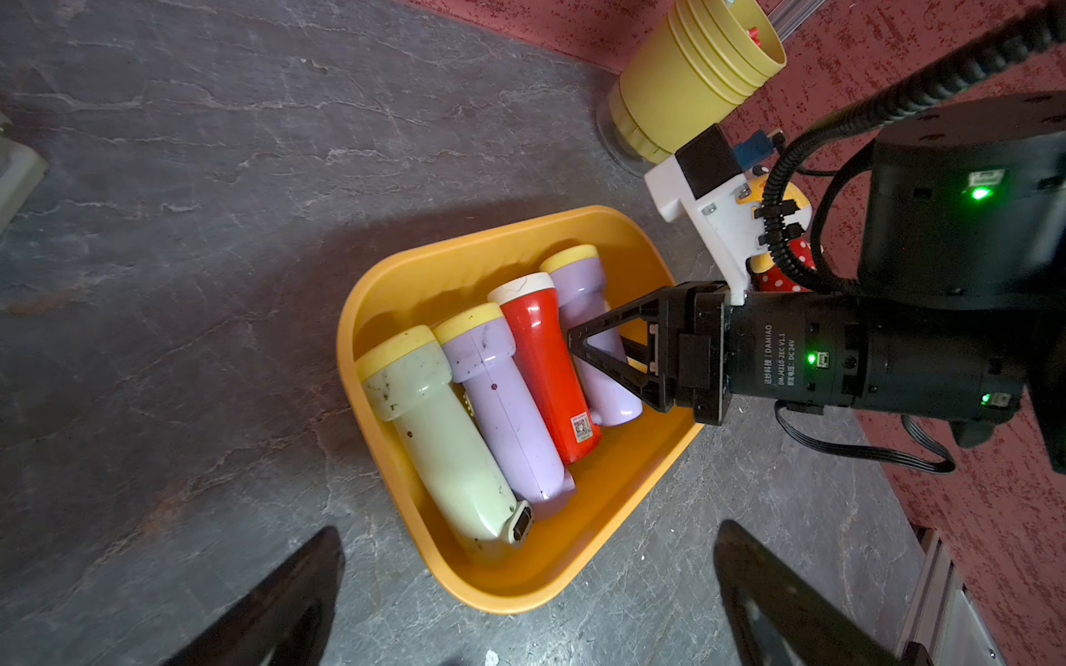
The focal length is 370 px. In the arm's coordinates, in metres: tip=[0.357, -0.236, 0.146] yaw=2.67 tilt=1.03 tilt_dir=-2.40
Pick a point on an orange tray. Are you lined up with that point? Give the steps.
Orange tray: at (431, 281)
Going straight down, the gripper lands at: (401, 535)
Gap right in the picture ≈ -0.013 m (as if seen from straight overhead; perspective puts the point's pixel right of the landing spot)
Gap up in the picture ≈ 0.122 m
Picture right, in the arm's axes = (cos(yaw), sin(yaw)) = (cos(2.67), sin(2.67)) = (-0.891, 0.454)
Picture up, in the arm's axes = (-sin(yaw), cos(yaw)) = (-0.454, -0.891)
Move = gap right × picture right + gap up × picture up = -0.013 × (-0.891, 0.454) + 0.122 × (-0.454, -0.891) = (-0.044, -0.115) m
Goal = tip + move = (0.357, -0.236) + (-0.044, -0.115) = (0.313, -0.351) m
Distance to move = √((-0.044)² + (-0.115)²) = 0.123 m
Lined up (within 0.02 m)? 0.123 ≥ 0.02, so no
